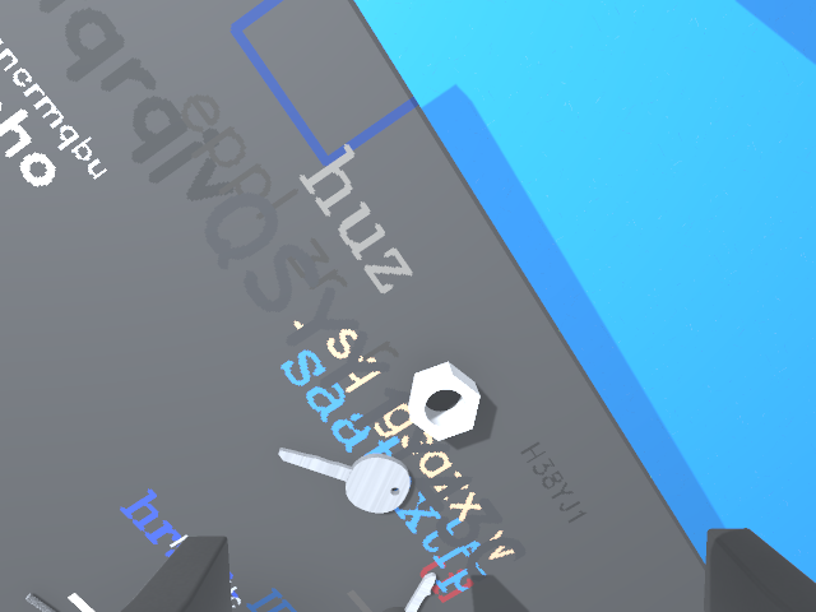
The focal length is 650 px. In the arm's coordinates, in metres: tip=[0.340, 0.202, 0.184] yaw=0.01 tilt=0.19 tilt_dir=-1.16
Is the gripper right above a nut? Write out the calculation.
Nut: pixel (449, 417)
Going straight down, the gripper lands at: (419, 361)
Error right in the picture ≈ 0.012 m
Error up in the picture ≈ -0.023 m
Picture right, in the arm's axes = (cos(yaw), sin(yaw)) = (cos(0.01), sin(0.01)) = (1.000, 0.010)
Picture up, in the arm's axes = (-sin(yaw), cos(yaw)) = (-0.010, 1.000)
Move = error right × picture right + error up × picture up = 0.012 × (1.000, 0.010) + (-0.023) × (-0.010, 1.000) = (0.012, -0.023) m
Goal = tip + move = (0.340, 0.202) + (0.012, -0.023) = (0.352, 0.179) m
Length of the move = √(0.012² + (-0.023)²) = 0.026 m
Lined up (within 0.02 m)? 0.026 ≥ 0.02, so no
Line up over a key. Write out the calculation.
Key: pixel (361, 478)
Going straight down, the gripper lands at: (419, 361)
Error right in the picture ≈ -0.027 m
Error up in the picture ≈ -0.052 m
Picture right, in the arm's axes = (cos(yaw), sin(yaw)) = (cos(0.01), sin(0.01)) = (1.000, 0.010)
Picture up, in the arm's axes = (-sin(yaw), cos(yaw)) = (-0.010, 1.000)
Move = error right × picture right + error up × picture up = -0.027 × (1.000, 0.010) + (-0.052) × (-0.010, 1.000) = (-0.026, -0.052) m
Goal = tip + move = (0.340, 0.202) + (-0.026, -0.052) = (0.314, 0.150) m
Length of the move = √((-0.026)² + (-0.052)²) = 0.058 m
Lined up before moving (within 0.02 m)? 0.058 ≥ 0.02, so no
